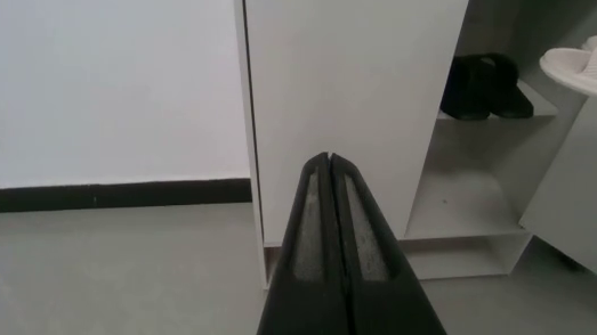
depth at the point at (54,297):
73 centimetres
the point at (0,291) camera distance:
74 centimetres
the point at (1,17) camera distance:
63 centimetres
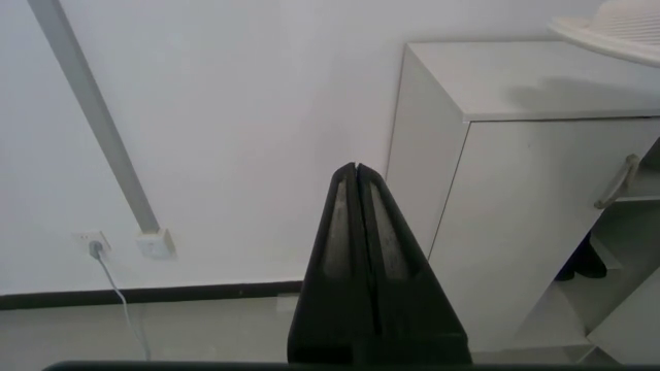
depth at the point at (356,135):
70 centimetres
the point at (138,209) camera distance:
76 centimetres
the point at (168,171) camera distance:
72 centimetres
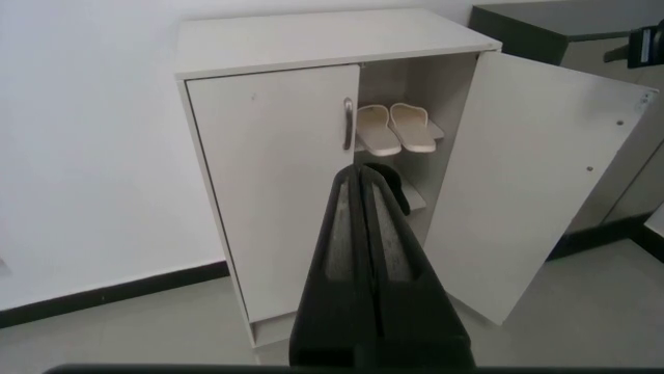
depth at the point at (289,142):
53 centimetres
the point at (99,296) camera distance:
98 centimetres
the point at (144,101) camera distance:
70 centimetres
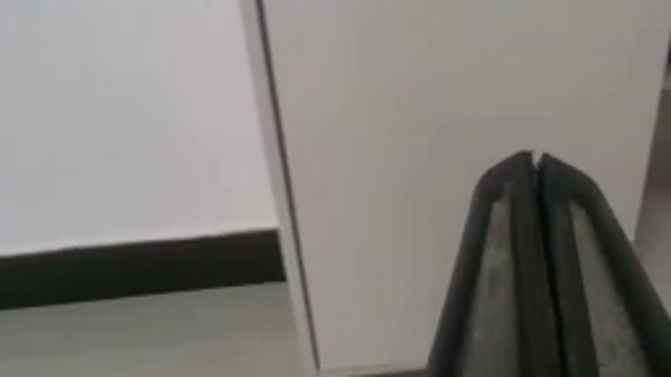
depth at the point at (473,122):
52 centimetres
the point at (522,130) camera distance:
52 centimetres
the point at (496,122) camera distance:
52 centimetres
